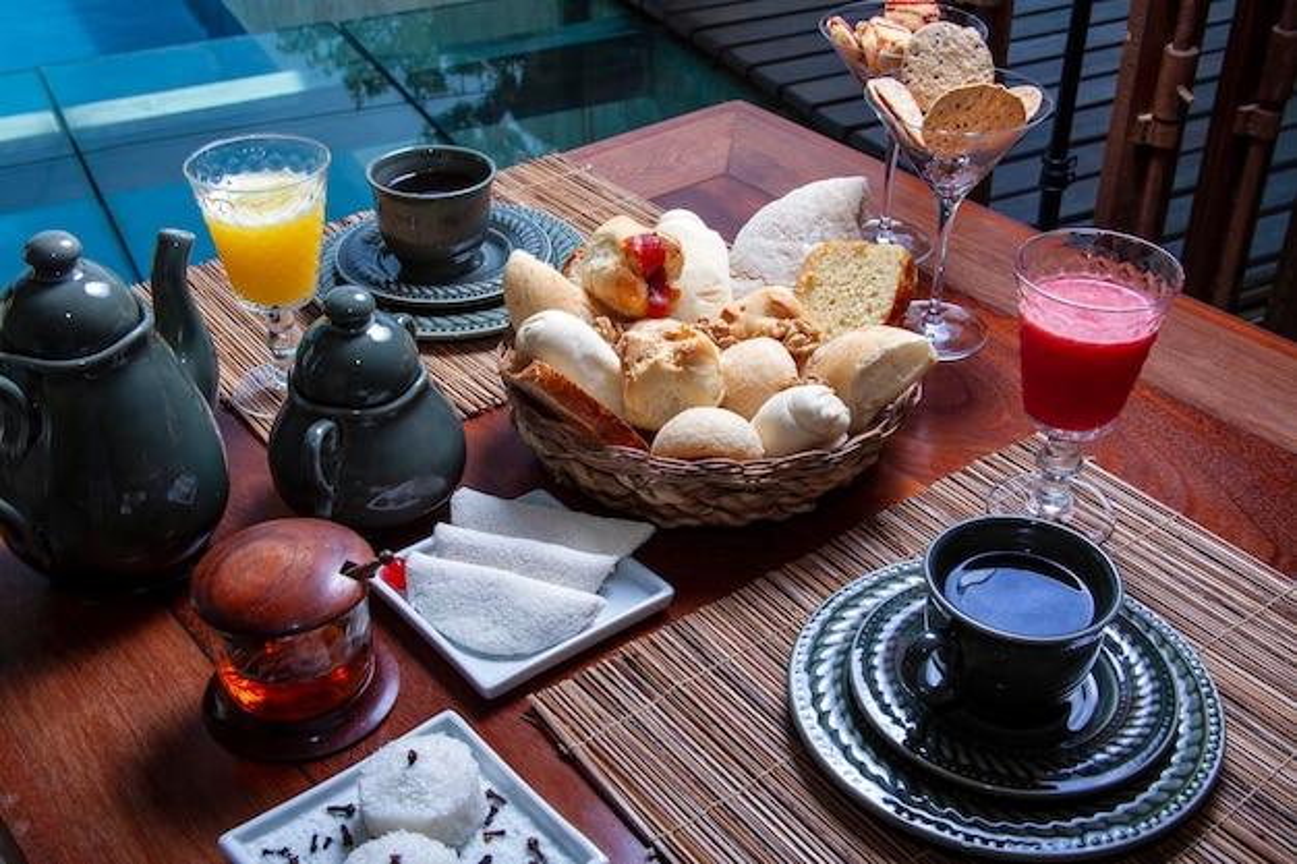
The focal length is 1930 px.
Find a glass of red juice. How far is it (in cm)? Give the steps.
Pixel: (1080, 357)
Endpoints: (1051, 519), (1105, 233)
Span in the image = √((1105 − 1051)² + (519 − 233)²) = 291 px
Real span ≈ 16.3 cm
Distance from the camera = focal length × real span / span in the image = 1930 × 16.3 / 291 = 108.1 cm
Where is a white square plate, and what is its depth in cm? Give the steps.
Pixel: (512, 672)
Endpoints: (423, 637), (674, 595)
Span in the image = √((674 − 423)² + (637 − 595)²) = 254 px
Real span ≈ 13.2 cm
Distance from the camera = focal length × real span / span in the image = 1930 × 13.2 / 254 = 100.3 cm
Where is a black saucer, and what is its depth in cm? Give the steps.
Pixel: (1034, 746)
Endpoints: (852, 693), (1171, 738)
Span in the image = √((1171 − 852)² + (738 − 693)²) = 322 px
Real span ≈ 15.2 cm
Distance from the camera = focal length × real span / span in the image = 1930 × 15.2 / 322 = 91.1 cm
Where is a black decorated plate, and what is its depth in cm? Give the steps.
Pixel: (974, 807)
Endpoints: (792, 703), (1211, 790)
Span in the image = √((1211 − 792)² + (790 − 703)²) = 428 px
Real span ≈ 19.8 cm
Distance from the camera = focal length × real span / span in the image = 1930 × 19.8 / 428 = 89.3 cm
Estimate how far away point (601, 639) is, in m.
0.994
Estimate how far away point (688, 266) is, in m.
1.183
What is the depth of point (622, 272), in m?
1.136
